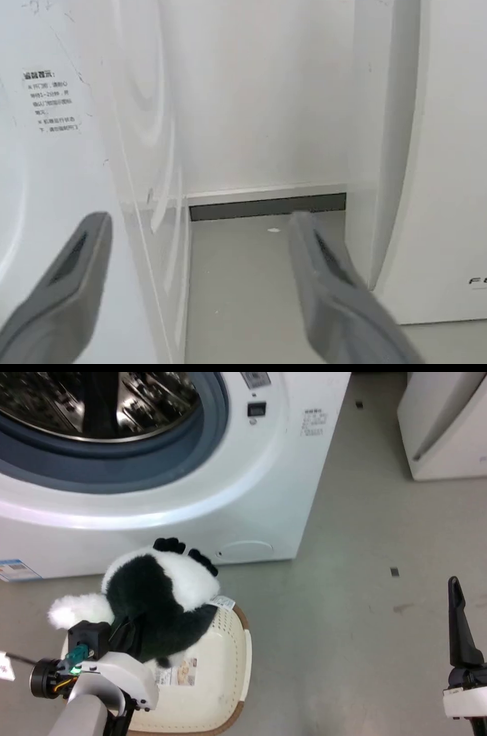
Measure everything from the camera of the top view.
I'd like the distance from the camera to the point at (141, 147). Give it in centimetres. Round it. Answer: 47 centimetres
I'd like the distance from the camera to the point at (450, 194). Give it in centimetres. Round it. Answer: 56 centimetres
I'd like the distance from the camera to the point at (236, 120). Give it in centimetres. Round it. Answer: 88 centimetres
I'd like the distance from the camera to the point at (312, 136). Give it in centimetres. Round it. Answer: 90 centimetres
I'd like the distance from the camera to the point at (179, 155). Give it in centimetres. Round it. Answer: 85 centimetres
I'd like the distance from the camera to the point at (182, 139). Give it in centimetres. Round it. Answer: 90 centimetres
